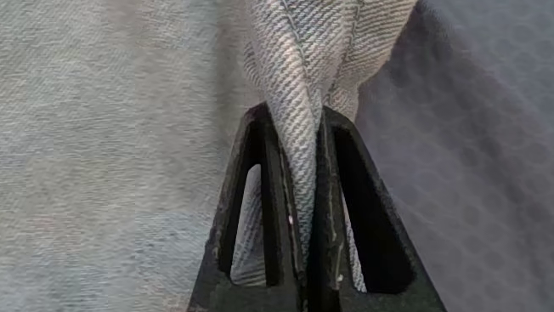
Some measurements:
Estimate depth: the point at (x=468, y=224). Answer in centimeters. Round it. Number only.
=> 17
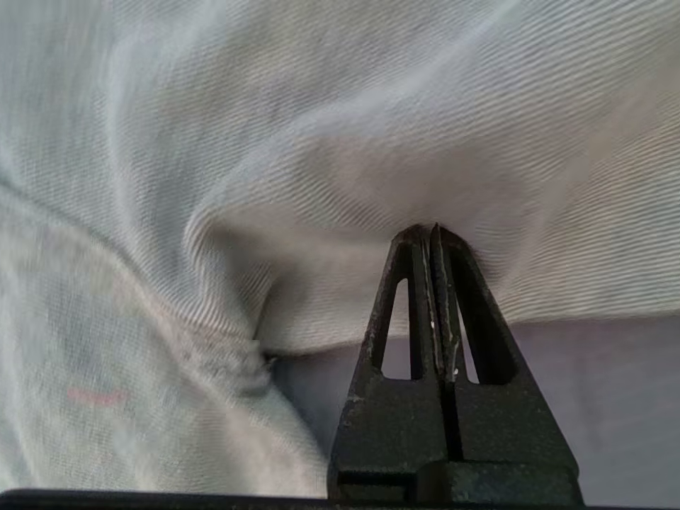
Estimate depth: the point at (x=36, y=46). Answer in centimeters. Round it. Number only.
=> 15
